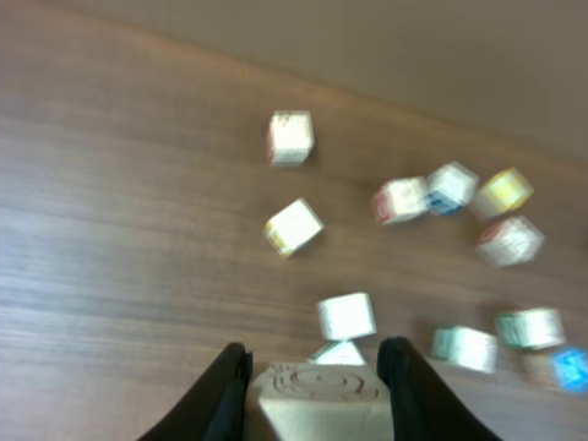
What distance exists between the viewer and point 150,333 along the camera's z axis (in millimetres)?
296

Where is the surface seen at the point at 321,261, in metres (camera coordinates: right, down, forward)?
(0.024, 0.034, 0.334)

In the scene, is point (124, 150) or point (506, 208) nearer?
point (124, 150)

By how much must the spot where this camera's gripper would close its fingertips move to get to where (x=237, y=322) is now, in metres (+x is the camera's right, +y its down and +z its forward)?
(-0.048, 0.045, 0.214)

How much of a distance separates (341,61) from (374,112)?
6.0cm

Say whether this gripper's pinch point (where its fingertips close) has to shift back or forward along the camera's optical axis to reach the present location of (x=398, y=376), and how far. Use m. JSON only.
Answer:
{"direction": "back", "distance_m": 0.018}

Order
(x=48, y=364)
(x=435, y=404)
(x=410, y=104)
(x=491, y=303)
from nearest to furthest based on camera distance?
(x=435, y=404), (x=48, y=364), (x=491, y=303), (x=410, y=104)

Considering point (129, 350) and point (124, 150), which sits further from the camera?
point (124, 150)

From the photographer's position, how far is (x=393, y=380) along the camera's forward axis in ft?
0.266

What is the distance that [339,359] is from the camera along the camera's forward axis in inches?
11.18

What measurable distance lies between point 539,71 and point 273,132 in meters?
0.227

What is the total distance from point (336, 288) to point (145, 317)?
0.148m

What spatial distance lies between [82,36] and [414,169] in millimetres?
318

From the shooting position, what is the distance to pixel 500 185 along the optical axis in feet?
1.162

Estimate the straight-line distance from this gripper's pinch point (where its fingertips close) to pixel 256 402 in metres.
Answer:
0.020

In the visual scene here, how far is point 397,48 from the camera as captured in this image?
1.067 ft

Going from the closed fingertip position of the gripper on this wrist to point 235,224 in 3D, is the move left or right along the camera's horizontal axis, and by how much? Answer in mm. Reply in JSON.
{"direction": "left", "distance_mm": 52}

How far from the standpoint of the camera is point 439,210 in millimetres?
360

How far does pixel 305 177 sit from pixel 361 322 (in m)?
0.135

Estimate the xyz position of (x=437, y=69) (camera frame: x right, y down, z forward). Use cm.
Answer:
(12.6, -13.2, 33.9)

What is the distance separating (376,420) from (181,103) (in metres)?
0.327

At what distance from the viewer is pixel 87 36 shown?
0.352m

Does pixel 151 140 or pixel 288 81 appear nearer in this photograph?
pixel 151 140

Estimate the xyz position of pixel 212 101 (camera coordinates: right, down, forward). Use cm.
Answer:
(-7.1, -10.6, 35.7)

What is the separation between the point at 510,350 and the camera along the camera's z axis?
34.2cm

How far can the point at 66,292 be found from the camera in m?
0.294

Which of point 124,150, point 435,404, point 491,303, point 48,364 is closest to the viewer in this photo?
point 435,404
